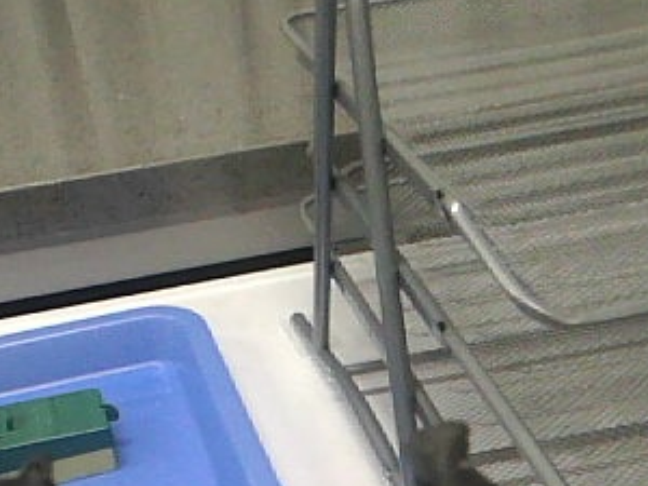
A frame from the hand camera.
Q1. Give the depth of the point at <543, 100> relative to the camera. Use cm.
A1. Close to 58.4 cm.

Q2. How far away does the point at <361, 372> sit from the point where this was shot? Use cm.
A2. I'd estimate 61.8 cm.

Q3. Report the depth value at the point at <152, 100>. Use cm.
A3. The point at <152, 100> sits about 83.2 cm away.

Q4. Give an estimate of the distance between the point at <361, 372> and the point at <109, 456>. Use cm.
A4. The distance is about 15.5 cm.

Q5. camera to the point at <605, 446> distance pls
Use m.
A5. 0.539 m.

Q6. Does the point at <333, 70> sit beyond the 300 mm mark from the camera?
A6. Yes.

